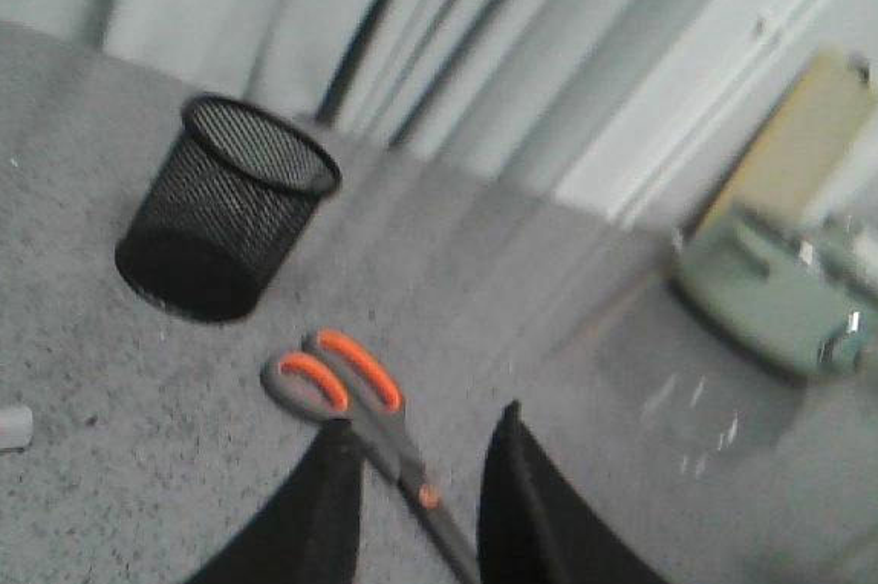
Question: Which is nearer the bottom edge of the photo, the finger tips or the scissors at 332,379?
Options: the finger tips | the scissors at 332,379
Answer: the finger tips

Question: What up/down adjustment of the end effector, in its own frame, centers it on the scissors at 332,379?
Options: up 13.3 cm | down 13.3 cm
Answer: down 13.3 cm

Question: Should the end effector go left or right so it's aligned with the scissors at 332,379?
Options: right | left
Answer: left

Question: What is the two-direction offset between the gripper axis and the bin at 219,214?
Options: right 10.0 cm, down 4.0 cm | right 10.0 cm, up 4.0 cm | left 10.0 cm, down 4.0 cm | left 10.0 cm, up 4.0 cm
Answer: left 10.0 cm, down 4.0 cm

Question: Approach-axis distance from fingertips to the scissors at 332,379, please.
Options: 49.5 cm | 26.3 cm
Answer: 26.3 cm

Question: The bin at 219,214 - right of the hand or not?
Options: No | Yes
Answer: No

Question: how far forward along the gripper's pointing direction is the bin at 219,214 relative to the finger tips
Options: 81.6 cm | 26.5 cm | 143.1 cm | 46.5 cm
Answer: 26.5 cm

